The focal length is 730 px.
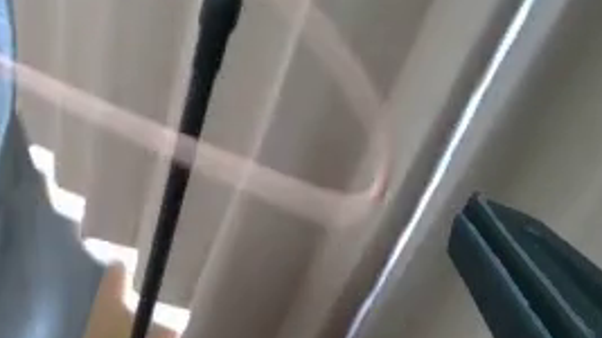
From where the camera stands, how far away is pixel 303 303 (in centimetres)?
106.8

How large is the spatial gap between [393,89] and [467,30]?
99mm

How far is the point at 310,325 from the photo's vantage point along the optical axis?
108.6 cm

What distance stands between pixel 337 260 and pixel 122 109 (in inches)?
17.08

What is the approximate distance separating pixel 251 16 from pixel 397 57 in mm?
229

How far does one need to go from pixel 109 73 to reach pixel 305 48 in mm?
398

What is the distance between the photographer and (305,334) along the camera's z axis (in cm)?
109.7

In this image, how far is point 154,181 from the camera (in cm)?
124.0

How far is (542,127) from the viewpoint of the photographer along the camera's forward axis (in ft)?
2.47

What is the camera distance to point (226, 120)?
1.05 meters

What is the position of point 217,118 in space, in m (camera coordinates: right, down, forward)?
(-0.120, -0.072, 1.065)

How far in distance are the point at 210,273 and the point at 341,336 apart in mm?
235

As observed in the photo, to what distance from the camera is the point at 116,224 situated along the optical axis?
4.433ft

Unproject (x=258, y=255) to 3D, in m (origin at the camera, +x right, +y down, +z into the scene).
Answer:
(-0.062, 0.125, 1.056)

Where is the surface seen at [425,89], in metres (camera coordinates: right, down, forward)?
(0.123, -0.080, 0.813)

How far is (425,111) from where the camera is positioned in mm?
826

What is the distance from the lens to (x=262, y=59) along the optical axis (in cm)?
96.5
